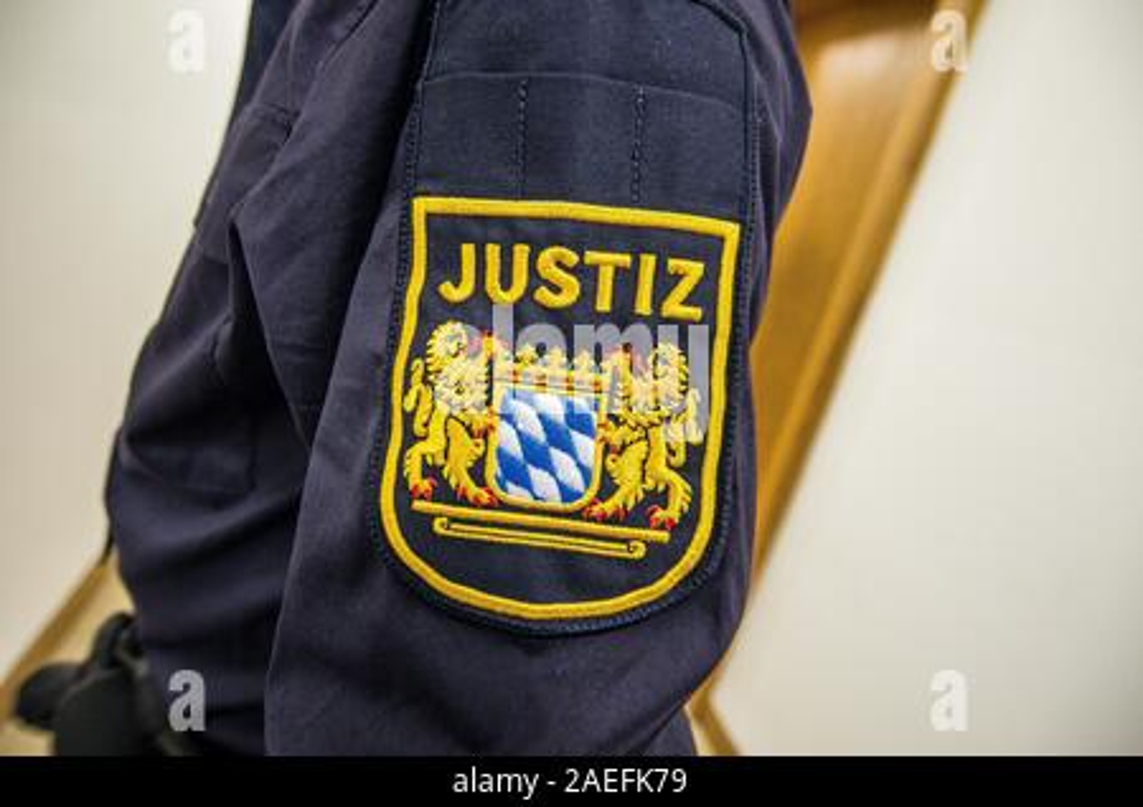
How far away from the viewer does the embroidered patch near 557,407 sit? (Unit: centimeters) In camera coordinates, the embroidered patch near 557,407 has a depth of 16.3 centimeters.
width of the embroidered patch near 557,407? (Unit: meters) The embroidered patch near 557,407 is approximately 0.075 meters in width.
